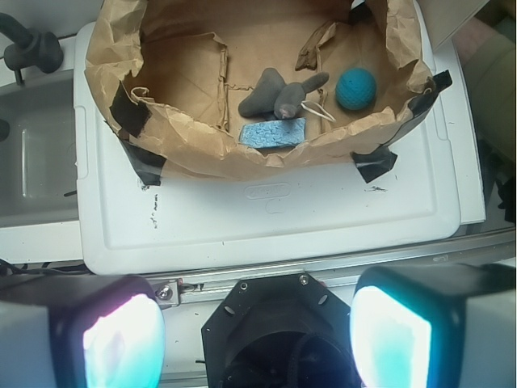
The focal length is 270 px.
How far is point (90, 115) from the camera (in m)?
0.29
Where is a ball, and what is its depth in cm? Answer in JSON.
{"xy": [357, 88], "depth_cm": 25.8}
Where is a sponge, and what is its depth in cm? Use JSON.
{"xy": [273, 132], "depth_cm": 26.9}
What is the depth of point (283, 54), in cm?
29.2
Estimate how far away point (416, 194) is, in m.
0.28
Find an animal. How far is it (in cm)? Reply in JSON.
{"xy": [279, 93], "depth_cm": 26.0}
